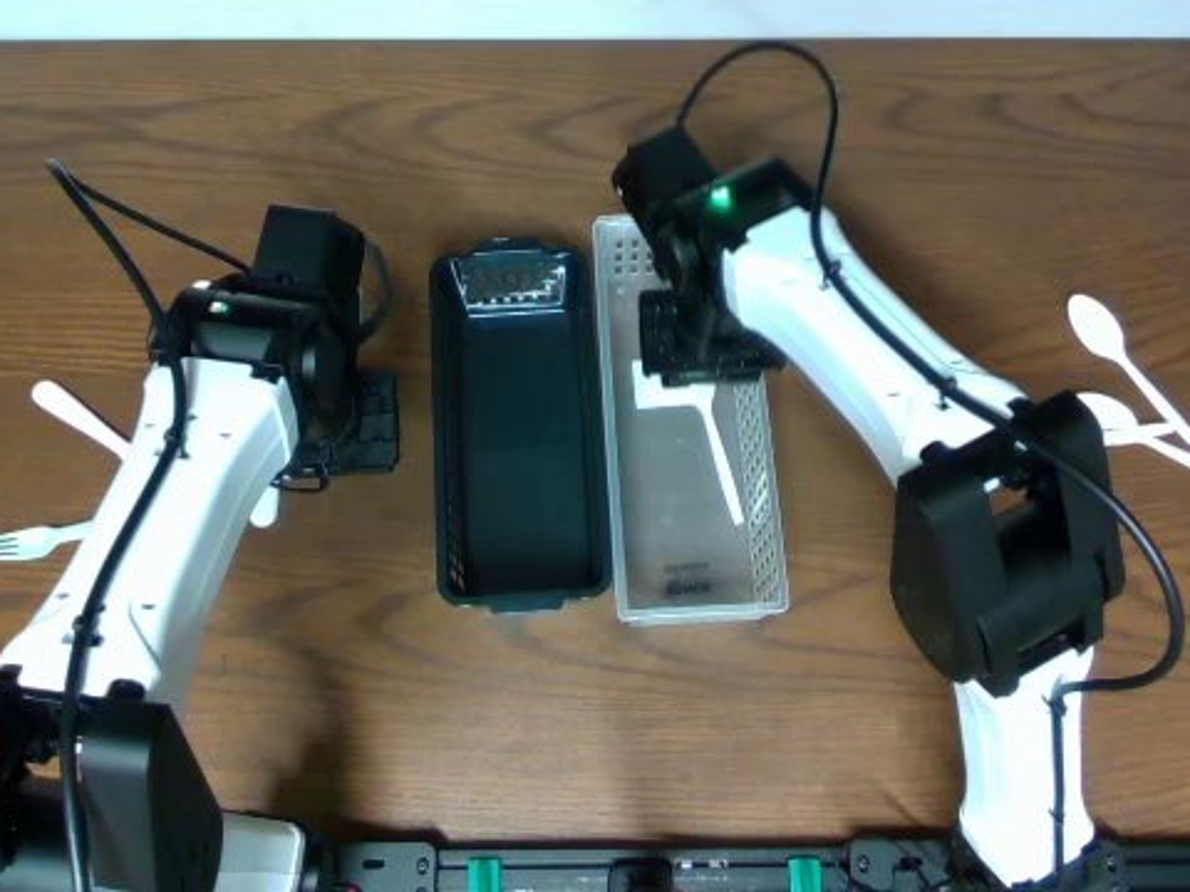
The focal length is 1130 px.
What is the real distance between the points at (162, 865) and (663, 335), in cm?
49.8
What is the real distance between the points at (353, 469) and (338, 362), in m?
0.140
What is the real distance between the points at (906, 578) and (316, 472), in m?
0.381
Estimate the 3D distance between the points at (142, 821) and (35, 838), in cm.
6.2
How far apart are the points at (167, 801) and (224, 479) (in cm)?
14.1
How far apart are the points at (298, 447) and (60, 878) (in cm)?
30.0
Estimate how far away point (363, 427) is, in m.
0.733
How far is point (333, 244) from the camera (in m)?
0.646
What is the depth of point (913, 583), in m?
0.543
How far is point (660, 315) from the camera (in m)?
0.812
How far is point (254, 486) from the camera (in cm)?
53.7
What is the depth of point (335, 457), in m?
0.727
